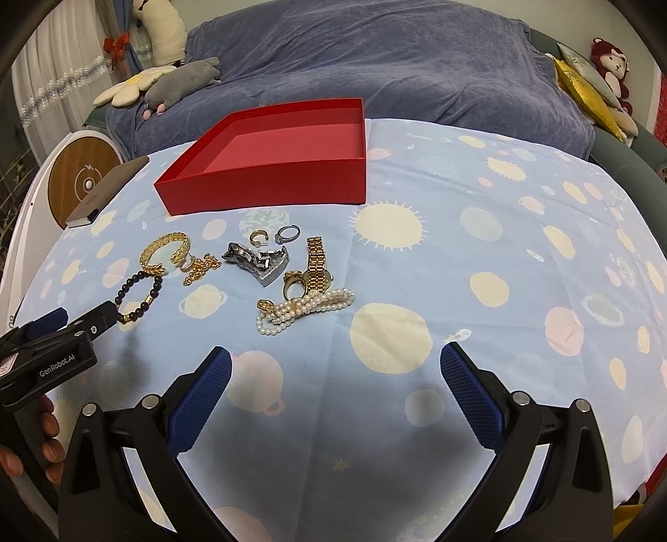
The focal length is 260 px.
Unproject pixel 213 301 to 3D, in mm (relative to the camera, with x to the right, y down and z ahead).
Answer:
(-95, 24, 187)

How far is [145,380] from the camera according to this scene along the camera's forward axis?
0.144m

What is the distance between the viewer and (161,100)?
2.551 ft

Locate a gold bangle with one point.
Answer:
[165, 252]

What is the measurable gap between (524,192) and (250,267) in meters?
0.327

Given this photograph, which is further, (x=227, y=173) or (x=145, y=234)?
(x=145, y=234)

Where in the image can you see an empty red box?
[275,163]

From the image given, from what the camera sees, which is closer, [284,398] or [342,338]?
[284,398]

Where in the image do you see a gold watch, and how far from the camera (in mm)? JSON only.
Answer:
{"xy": [317, 263], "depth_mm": 190}

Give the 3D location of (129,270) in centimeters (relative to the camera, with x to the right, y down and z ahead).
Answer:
(-22.6, 0.0, 21.9)

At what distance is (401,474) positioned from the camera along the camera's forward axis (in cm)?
10.3

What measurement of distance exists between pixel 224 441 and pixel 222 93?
1097 mm

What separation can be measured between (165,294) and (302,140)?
293mm

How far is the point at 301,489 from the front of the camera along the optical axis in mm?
102

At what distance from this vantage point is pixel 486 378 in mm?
75

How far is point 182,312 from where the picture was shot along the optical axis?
0.597 ft

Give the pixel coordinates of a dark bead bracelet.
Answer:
[140,296]

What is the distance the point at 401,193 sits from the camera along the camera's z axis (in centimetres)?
25.2

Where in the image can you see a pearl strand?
[302,311]

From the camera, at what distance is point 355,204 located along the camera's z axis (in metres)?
0.246

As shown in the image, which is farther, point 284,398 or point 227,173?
point 227,173

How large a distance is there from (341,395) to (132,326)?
190mm
